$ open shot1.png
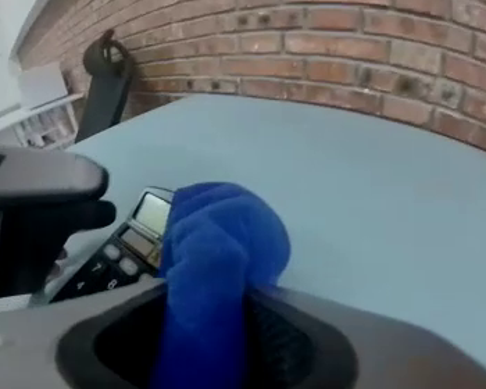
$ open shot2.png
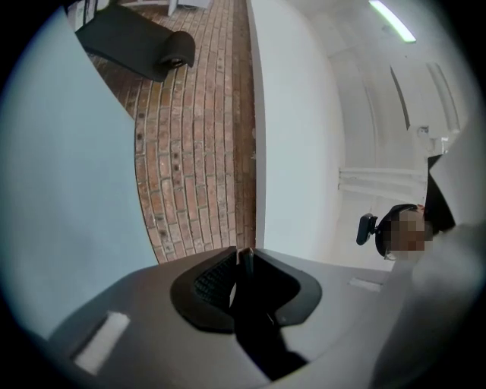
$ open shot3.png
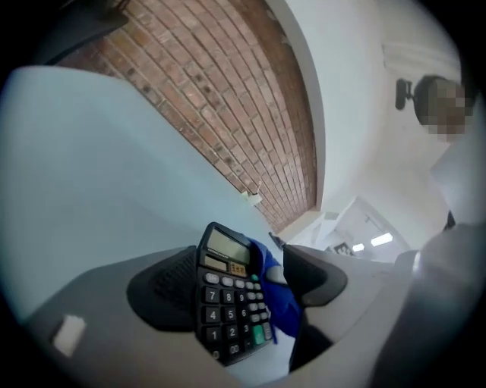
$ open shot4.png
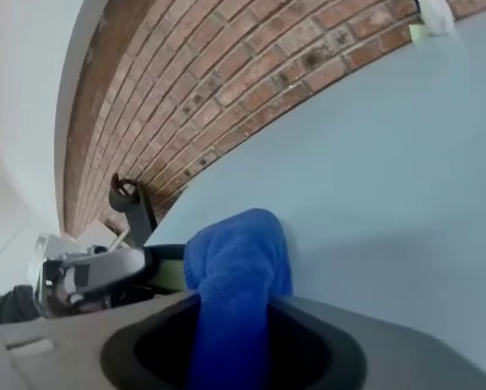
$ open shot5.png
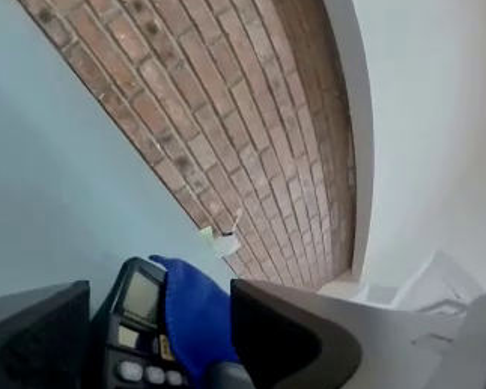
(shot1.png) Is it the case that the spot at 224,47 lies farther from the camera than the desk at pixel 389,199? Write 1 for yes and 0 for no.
1
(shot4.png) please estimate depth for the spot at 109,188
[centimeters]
106.3 centimetres
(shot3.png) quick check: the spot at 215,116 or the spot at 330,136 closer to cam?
The spot at 215,116
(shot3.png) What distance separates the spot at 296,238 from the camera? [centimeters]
168.0 centimetres
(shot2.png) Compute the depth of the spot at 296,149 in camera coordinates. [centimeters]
75.0 centimetres
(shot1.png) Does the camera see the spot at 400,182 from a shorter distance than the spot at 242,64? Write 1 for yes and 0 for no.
1
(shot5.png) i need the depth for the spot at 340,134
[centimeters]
90.0 centimetres
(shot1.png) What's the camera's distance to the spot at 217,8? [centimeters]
45.1 centimetres
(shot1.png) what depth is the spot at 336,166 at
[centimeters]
29.4 centimetres
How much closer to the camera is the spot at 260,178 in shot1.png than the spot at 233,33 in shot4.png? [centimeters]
14.1 centimetres
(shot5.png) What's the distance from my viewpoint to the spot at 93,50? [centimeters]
36.8 centimetres
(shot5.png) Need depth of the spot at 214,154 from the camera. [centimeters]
67.0 centimetres
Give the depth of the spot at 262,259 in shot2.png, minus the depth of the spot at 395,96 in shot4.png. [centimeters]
-12.7 centimetres
